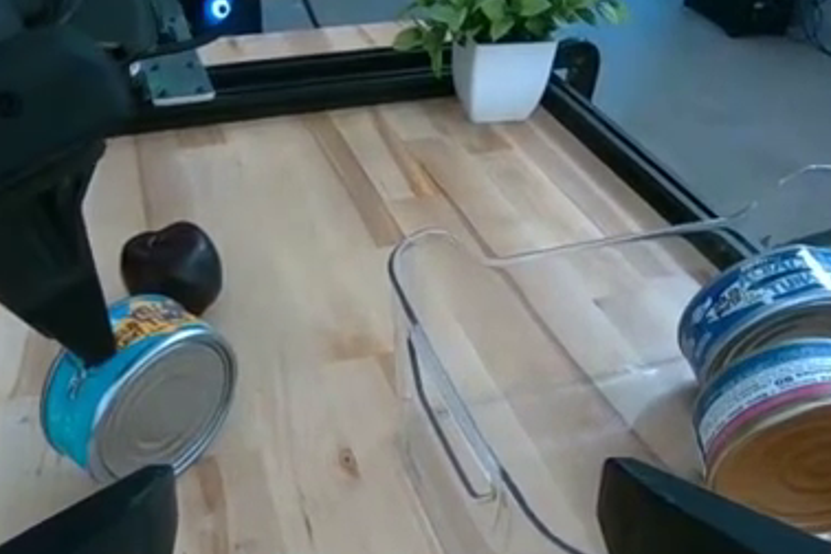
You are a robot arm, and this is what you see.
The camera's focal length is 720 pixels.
Question: In a sideways sweep starting at the far right edge of the camera view, does the gripper line up with the blue tuna can at (x=133, y=410) after or before its current spot?
Answer: after

Question: Turning the photo upside down by flipping it top to bottom, on which side would the blue tuna can at (x=133, y=410) appear, left or right?
Answer: left

Question: If the small dark round fruit at (x=172, y=267) were moved to the opposite side of the gripper, would it then be to the left of the gripper from the camera's view?
Answer: no

Question: Would nudging the small dark round fruit at (x=172, y=267) a little to the right in the camera's view make the gap between the small dark round fruit at (x=172, y=267) and the gripper smaller or larger?
Answer: smaller

